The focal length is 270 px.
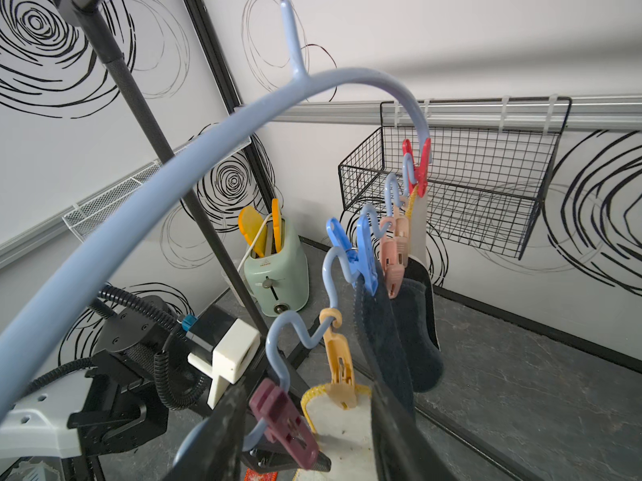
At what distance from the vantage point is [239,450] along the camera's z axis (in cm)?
8.3

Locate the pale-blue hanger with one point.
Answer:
(181,162)

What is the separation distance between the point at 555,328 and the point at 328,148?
60.8cm

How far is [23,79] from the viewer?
1.508 ft

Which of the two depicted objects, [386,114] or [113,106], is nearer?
[386,114]

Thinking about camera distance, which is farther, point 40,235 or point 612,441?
point 40,235

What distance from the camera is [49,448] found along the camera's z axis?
0.785ft

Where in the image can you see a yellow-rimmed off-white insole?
[339, 420]

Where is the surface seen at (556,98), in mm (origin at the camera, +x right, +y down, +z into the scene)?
(294, -166, 350)

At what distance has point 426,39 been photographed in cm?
41.8

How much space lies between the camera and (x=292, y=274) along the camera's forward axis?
2.135 feet

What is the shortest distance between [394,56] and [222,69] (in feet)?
1.565

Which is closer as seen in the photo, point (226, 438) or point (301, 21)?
point (226, 438)

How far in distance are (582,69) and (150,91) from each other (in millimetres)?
781

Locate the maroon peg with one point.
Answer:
(286, 420)

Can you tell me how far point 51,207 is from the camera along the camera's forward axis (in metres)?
0.528

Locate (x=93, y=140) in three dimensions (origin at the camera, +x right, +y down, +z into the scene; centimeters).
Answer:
(-49.0, -20.1, 55.4)

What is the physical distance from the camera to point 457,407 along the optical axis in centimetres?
48.7

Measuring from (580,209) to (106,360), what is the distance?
2.164ft

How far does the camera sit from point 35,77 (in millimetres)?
470
